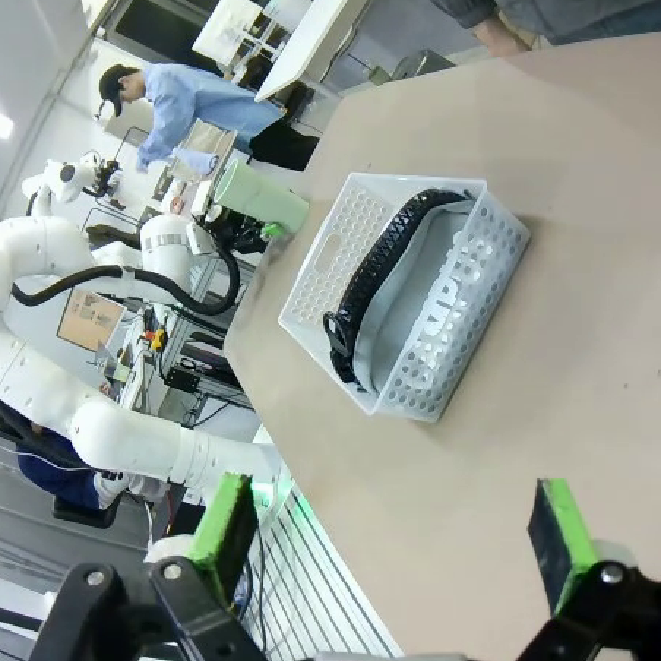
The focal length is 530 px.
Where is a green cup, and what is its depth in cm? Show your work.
Position in the image: (244, 190)
Edge pixels: (254, 218), (270, 179)
Apparent span = √((270 - 254)² + (218 - 179)²) = 42 px
Real span ≈ 7.5 cm
Depth = focal length · real span / apparent span = 530 · 7.5 / 42 = 94.6 cm
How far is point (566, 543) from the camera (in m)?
0.101
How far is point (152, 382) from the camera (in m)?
2.230
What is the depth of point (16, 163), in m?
4.066
